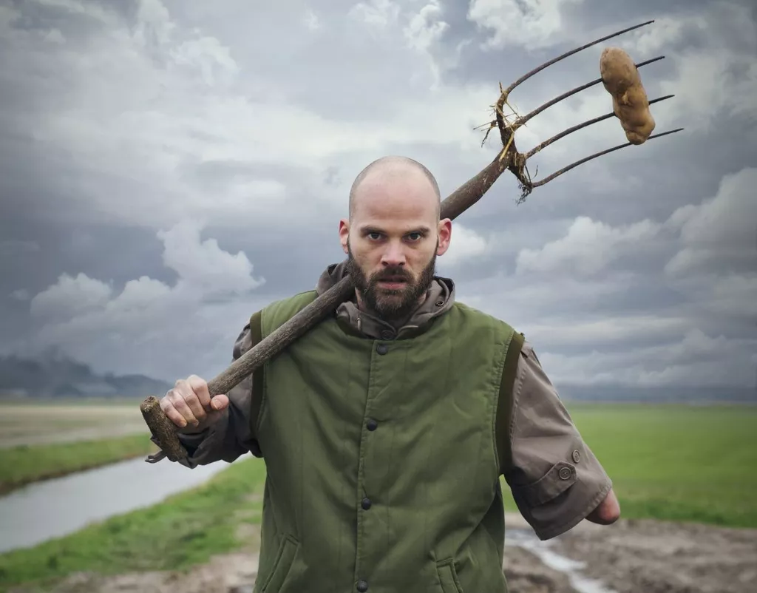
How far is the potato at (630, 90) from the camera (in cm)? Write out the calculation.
Edge pixels: (607, 47), (643, 142)
Physical size ~ 34.9 cm
Size in the image = sqrt((643 - 607)**2 + (142 - 47)**2) = 102 px
Focal length ~ 800 px
Distance from the camera = focal length * physical size / size in the image = 800 * 34.9 / 102 = 273.7 cm
